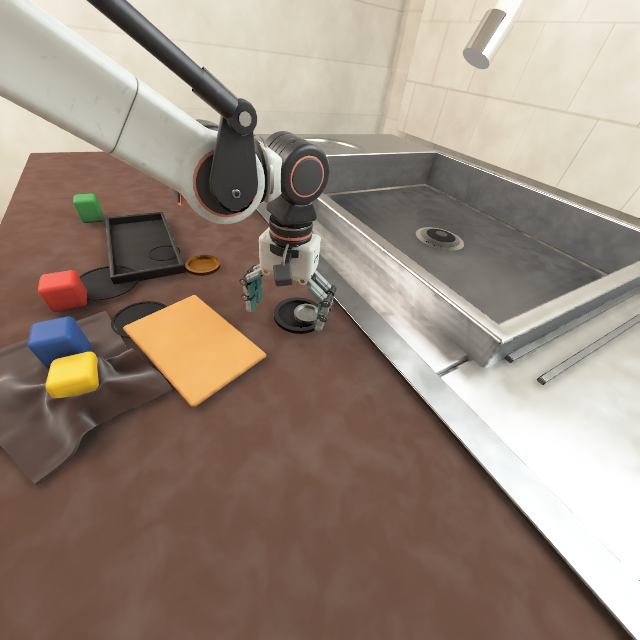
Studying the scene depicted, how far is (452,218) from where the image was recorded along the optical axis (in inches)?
51.15

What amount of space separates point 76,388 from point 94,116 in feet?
1.048

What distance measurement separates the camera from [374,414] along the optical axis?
0.441 m

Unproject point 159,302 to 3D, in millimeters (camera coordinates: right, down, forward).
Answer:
(-312, -34, 563)

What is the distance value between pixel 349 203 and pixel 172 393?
113.3cm

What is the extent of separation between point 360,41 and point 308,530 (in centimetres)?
276.0

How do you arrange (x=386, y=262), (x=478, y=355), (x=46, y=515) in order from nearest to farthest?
(x=46, y=515) < (x=478, y=355) < (x=386, y=262)

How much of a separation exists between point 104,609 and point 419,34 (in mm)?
2837

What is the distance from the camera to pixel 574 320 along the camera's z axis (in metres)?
0.651

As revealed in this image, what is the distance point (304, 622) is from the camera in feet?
0.898

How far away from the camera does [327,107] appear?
2178 mm

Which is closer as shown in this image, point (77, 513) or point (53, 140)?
point (77, 513)

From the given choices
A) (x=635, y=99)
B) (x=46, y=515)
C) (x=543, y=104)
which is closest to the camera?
(x=46, y=515)

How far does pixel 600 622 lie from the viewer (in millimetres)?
295

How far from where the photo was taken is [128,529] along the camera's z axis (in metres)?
0.311

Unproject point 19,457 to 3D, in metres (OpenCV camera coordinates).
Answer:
(-0.358, 0.164, 0.345)

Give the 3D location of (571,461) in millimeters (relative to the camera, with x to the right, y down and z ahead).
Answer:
(364, 205, 419)

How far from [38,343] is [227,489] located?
12.48 inches

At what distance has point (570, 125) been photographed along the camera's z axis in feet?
4.551

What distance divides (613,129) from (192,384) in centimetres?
193.5

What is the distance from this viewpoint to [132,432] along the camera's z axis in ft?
1.262

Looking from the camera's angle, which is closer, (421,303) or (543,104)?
(421,303)

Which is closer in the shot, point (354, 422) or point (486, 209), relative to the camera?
point (354, 422)
